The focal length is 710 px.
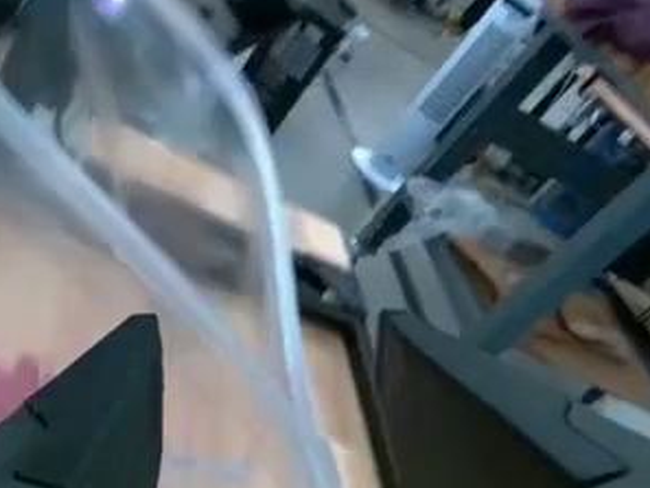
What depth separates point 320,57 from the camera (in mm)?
2499

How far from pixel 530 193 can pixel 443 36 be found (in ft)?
12.51

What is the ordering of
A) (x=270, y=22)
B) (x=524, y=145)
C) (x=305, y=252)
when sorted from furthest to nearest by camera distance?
(x=524, y=145), (x=305, y=252), (x=270, y=22)

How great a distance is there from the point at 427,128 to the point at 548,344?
1.42m

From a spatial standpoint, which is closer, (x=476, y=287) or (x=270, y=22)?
(x=270, y=22)

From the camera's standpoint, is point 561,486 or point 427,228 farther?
point 427,228

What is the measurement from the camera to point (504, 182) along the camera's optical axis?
2.11 m

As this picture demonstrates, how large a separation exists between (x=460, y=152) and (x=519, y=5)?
0.98 metres

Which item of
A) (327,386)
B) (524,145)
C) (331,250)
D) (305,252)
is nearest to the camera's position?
(327,386)

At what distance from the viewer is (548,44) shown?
5.991ft

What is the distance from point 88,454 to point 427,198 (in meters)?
1.85

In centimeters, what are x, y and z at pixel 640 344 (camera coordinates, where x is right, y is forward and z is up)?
(82.5, 208.7, -26.8)

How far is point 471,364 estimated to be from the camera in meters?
0.09

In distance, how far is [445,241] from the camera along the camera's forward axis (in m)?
1.84

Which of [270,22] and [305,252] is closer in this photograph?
[270,22]

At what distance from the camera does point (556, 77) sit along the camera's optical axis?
1.97 m

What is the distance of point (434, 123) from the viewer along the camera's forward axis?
2.95 metres

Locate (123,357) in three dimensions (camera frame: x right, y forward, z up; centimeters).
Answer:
(-2.5, 8.4, -1.4)

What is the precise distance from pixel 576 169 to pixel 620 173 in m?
0.12

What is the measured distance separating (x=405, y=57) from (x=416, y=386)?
5180 mm

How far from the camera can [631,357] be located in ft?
6.47

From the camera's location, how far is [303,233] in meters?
0.76

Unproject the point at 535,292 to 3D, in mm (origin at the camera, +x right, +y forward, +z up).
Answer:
(419, 1563, -98)
